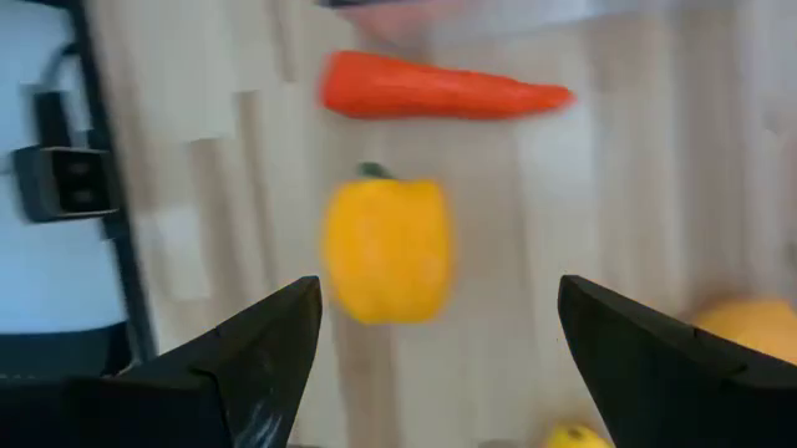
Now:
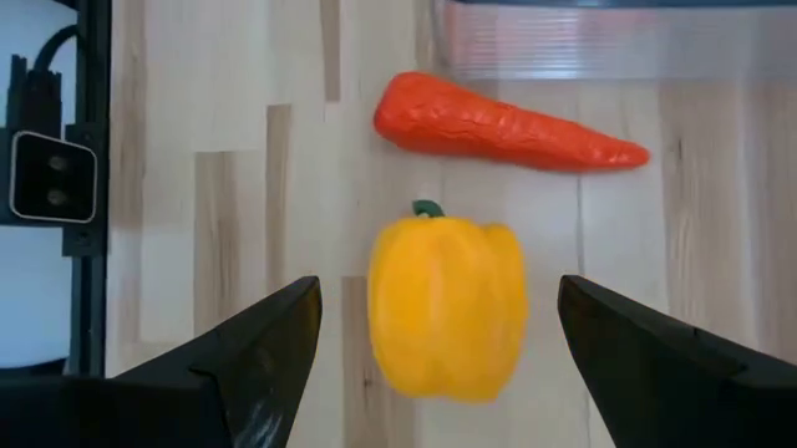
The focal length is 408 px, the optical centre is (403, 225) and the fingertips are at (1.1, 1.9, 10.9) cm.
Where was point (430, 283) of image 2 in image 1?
[367, 236]
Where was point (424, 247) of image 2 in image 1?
[360, 207]
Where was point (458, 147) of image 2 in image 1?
[396, 111]
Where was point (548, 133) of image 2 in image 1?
[473, 89]
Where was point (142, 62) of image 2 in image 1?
[129, 69]
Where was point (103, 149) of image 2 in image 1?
[109, 148]
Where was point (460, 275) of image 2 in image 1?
[387, 227]
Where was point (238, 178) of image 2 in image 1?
[223, 159]
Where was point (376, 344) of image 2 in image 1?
[332, 284]
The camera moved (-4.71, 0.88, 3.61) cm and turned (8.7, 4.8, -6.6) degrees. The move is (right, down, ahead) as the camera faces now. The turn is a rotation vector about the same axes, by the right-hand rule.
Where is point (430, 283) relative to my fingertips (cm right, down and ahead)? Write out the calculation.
In image 1: (367, 236)
Lens distortion: small
Without the rotation = (367, 236) rotated by (-8.7, -4.8, 6.6) degrees = (327, 293)
Shift in x = 327 - 430 = -103 px
Pixels from centre = 327 - 403 = -76 px
Depth = (focal length * move right - pixels from centre * move ahead) / shift = (408 * (-4.71) - (-76) * 3.61) / (-103) = (-1921.68 - (-274.36)) / (-103) = -1647.32 / (-103) = 16.0 cm
Right of the camera = (x - centre x) * depth / focal length = (430 - 403) * 16.0 / 408 = 1.1 cm
Down from the camera = (y - centre y) * depth / focal length = (283 - 225) * 16.0 / 408 = 2.3 cm
Offset = (right, down, depth) - fingertips = (1.1, 2.3, 16.0) - (1.1, 1.9, 10.9) = (0.0, 0.4, 5.1) cm
Would the fingertips close on that exact spot? no
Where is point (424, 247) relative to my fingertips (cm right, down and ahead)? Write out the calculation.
In image 1: (360, 207)
Lens distortion: small
Without the rotation = (360, 207) rotated by (-8.7, -4.8, 6.6) degrees = (324, 262)
Shift in x = 324 - 424 = -100 px
Pixels from centre = 324 - 403 = -79 px
Depth = (focal length * move right - pixels from centre * move ahead) / shift = (408 * (-4.71) - (-79) * 3.61) / (-100) = (-1921.68 - (-285.19)) / (-100) = -1636.49 / (-100) = 16.4 cm
Right of the camera = (x - centre x) * depth / focal length = (424 - 403) * 16.4 / 408 = 0.8 cm
Down from the camera = (y - centre y) * depth / focal length = (247 - 225) * 16.4 / 408 = 0.9 cm
Offset = (right, down, depth) - fingertips = (0.8, 0.9, 16.4) - (1.1, 1.9, 10.9) = (-0.3, -1.0, 5.5) cm
Would the fingertips close on that exact spot? no
